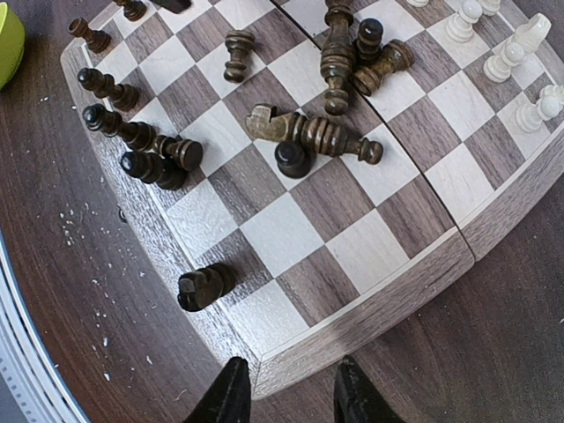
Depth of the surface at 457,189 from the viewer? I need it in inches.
roughly 5.2in

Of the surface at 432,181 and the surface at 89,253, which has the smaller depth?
the surface at 432,181

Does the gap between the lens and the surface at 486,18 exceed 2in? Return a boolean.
true

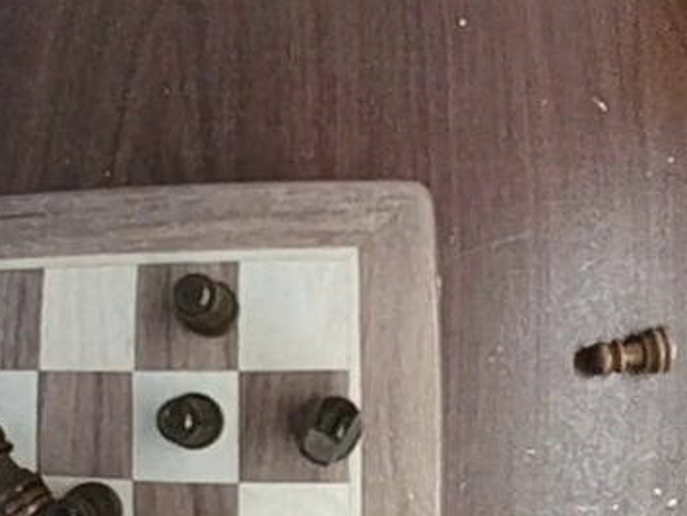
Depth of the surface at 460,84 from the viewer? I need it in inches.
roughly 8.8in

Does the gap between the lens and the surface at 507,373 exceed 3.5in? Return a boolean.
true

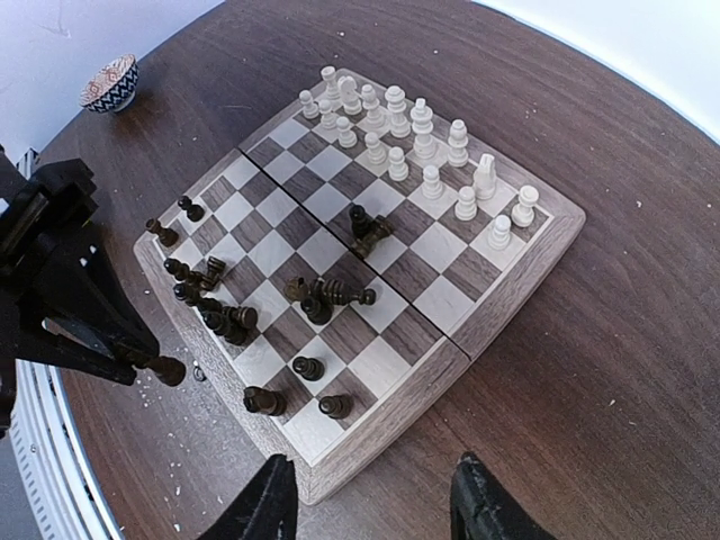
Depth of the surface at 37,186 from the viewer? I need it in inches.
roughly 4.2in

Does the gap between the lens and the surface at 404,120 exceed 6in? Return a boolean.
true

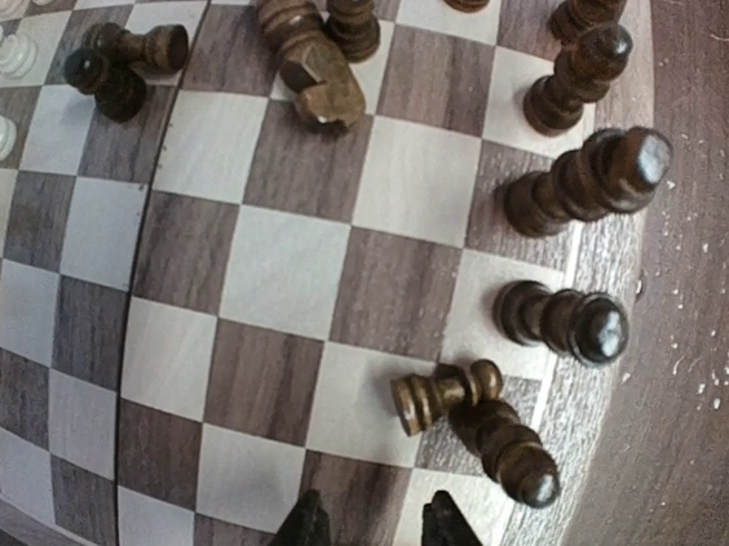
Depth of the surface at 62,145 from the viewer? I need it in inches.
roughly 4.5in

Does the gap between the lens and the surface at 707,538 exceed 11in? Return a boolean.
false

